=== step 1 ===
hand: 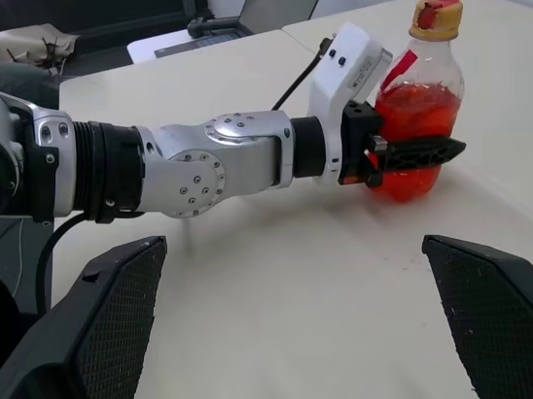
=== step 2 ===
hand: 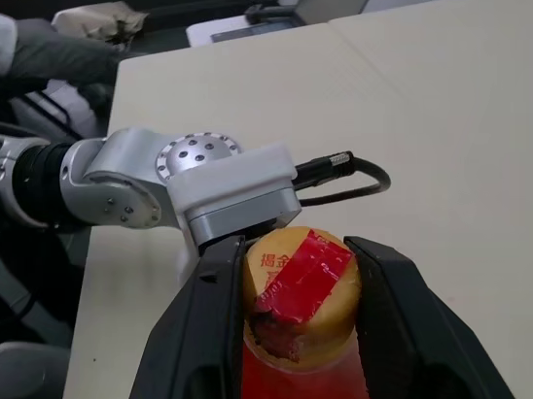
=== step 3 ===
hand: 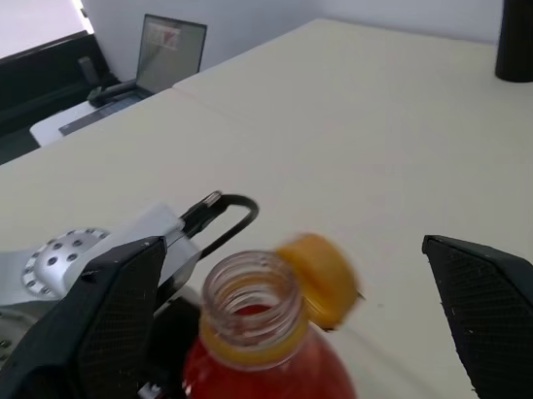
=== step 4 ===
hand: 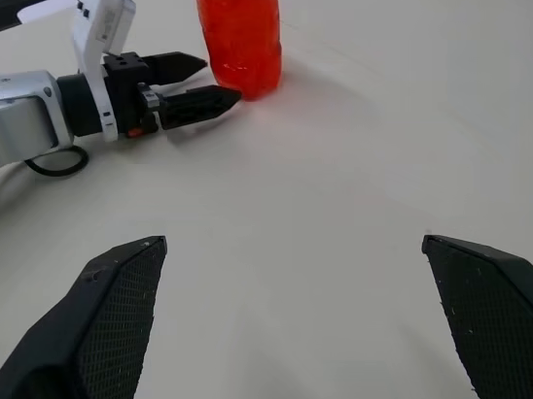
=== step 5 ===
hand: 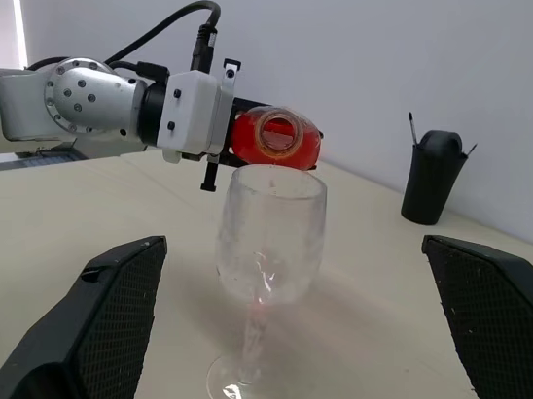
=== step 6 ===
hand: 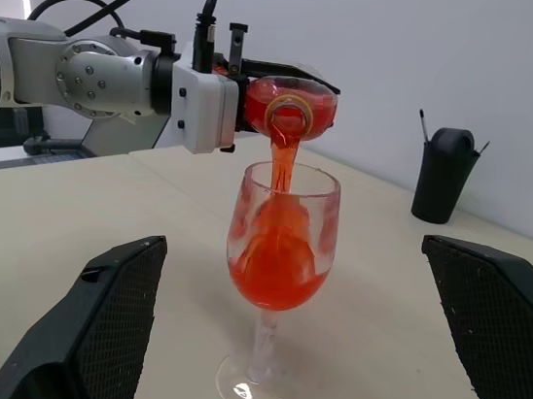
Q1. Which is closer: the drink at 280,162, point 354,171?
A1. The drink at 280,162

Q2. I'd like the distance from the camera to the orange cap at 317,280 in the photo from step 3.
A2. 11.6 cm

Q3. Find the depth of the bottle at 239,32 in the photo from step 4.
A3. 32.5 cm

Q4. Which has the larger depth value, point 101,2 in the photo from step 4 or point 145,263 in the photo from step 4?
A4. Point 101,2 in the photo from step 4

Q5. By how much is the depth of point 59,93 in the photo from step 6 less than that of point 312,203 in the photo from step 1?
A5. 8.2 cm

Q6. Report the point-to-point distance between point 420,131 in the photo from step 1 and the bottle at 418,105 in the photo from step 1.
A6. 2.2 cm

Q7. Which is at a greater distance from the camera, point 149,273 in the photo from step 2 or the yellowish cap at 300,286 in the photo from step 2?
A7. Point 149,273 in the photo from step 2

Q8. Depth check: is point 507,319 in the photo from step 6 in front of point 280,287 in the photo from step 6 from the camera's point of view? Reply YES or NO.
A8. YES

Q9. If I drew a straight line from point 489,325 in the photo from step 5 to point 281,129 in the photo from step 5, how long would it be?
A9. 20.1 cm

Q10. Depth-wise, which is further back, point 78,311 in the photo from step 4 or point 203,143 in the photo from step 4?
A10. Point 203,143 in the photo from step 4

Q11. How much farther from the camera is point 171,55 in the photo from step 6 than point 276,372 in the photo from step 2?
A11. 19.7 cm

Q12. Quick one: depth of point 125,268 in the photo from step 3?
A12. 7.6 cm

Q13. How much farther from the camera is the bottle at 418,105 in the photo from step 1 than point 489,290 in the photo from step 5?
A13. 20.5 cm

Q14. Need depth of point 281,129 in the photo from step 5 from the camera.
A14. 26.1 cm

